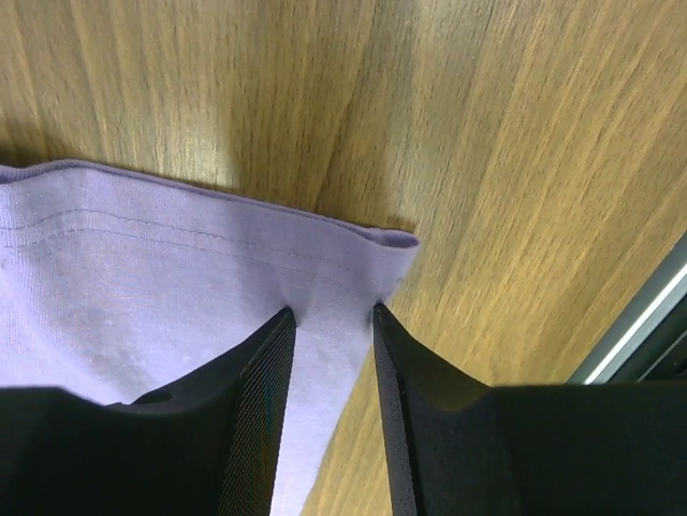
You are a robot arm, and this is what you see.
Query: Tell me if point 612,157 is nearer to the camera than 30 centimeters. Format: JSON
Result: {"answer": true}
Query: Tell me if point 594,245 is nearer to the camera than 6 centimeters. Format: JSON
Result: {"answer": false}
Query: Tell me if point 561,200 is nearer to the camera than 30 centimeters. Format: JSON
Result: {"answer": true}
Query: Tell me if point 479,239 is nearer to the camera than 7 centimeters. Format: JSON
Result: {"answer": false}
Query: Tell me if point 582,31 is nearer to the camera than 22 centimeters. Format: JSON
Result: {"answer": true}
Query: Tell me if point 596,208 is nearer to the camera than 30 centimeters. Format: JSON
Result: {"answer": true}
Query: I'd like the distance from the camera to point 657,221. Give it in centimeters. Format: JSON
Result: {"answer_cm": 14.1}
